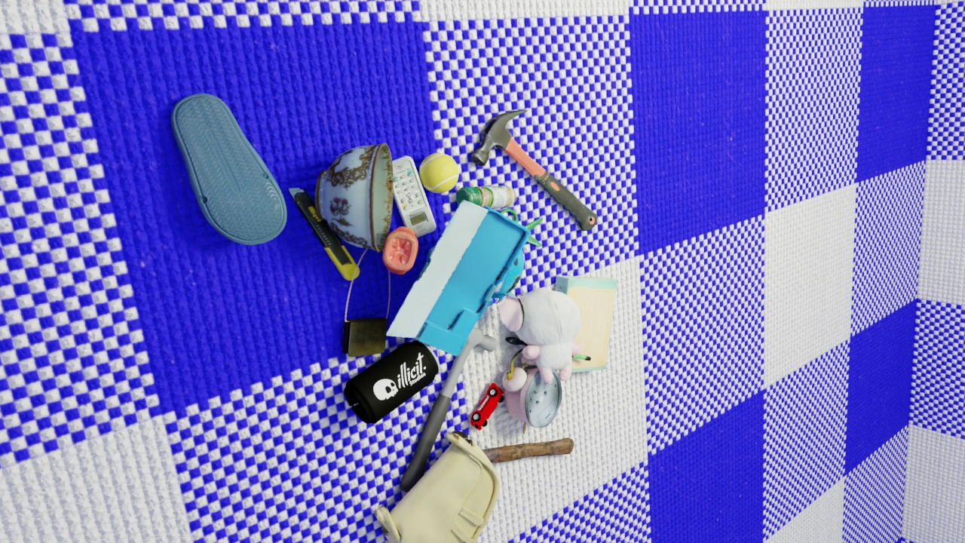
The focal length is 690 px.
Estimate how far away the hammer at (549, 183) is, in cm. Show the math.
Opposite edges: (475, 149), (596, 223)
Actual span parallel to the image plane ~ 26.7 cm
Apparent span = sqrt((596 - 475)**2 + (223 - 149)**2) = 142 px
Distance = focal length * actual span / apparent span = 690 * 26.7 / 142 = 129.7 cm
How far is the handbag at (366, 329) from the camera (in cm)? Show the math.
Opposite edges: (387, 272), (382, 352)
Actual span parallel to the image plane ~ 12.8 cm
Apparent span = sqrt((387 - 382)**2 + (352 - 272)**2) = 80 px
Distance = focal length * actual span / apparent span = 690 * 12.8 / 80 = 110.4 cm
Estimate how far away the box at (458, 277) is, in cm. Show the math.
Opposite edges: (503, 214), (428, 345)
Actual span parallel to the image plane ~ 24.0 cm
Apparent span = sqrt((503 - 428)**2 + (345 - 214)**2) = 151 px
Distance = focal length * actual span / apparent span = 690 * 24.0 / 151 = 109.7 cm
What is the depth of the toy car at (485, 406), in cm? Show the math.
Opposite edges: (499, 387), (473, 426)
Actual span parallel to the image plane ~ 8.9 cm
Apparent span = sqrt((499 - 473)**2 + (426 - 387)**2) = 47 px
Distance = focal length * actual span / apparent span = 690 * 8.9 / 47 = 130.7 cm
